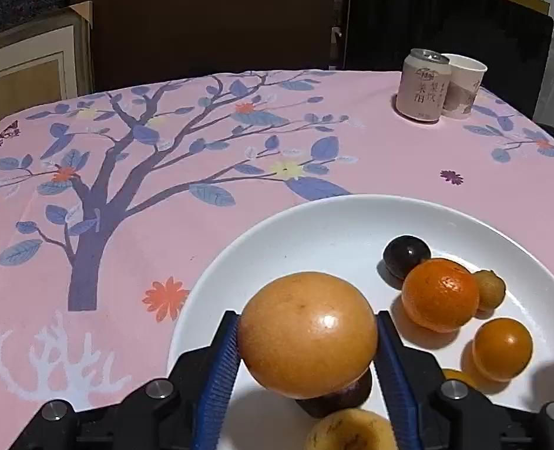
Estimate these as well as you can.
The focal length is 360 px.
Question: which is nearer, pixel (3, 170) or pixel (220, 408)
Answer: pixel (220, 408)

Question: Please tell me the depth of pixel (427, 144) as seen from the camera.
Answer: 15.7 inches

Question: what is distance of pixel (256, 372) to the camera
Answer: 4.1 inches

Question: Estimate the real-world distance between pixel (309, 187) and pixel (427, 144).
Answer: 7.1 inches

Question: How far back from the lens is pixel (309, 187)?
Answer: 12.7 inches

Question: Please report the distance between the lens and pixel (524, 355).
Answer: 6.2 inches

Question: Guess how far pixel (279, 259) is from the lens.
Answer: 9.0 inches

